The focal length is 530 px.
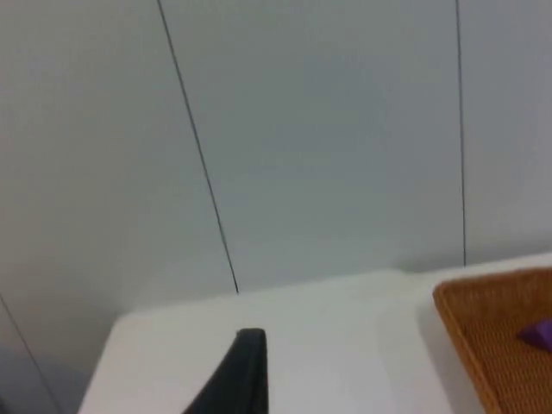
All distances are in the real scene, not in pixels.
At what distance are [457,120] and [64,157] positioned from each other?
0.597 metres

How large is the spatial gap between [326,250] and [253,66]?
332mm

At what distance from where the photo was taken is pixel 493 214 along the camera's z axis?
0.907 meters

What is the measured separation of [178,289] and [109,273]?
11.8 cm

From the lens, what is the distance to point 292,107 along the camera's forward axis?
30.96 inches

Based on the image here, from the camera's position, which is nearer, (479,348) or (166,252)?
(479,348)

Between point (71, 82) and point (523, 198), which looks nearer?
point (71, 82)

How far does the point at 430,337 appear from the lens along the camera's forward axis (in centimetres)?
74.6

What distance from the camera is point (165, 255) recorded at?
2.882ft

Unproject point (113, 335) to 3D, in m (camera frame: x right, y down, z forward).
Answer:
(-0.270, 0.194, 0.866)

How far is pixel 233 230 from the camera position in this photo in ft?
2.856

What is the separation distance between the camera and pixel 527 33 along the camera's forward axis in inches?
30.11

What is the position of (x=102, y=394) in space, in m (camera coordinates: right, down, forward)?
(-0.245, 0.247, 0.739)

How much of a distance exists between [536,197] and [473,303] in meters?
0.250

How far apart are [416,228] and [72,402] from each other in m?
0.713

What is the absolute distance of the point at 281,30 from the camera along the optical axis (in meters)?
0.736

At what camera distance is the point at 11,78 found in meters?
0.735

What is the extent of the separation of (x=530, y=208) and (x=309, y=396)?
510 mm

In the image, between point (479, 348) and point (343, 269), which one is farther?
point (343, 269)

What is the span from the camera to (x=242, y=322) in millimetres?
844

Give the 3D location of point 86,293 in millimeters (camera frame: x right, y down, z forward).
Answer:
(-325, 130, 899)
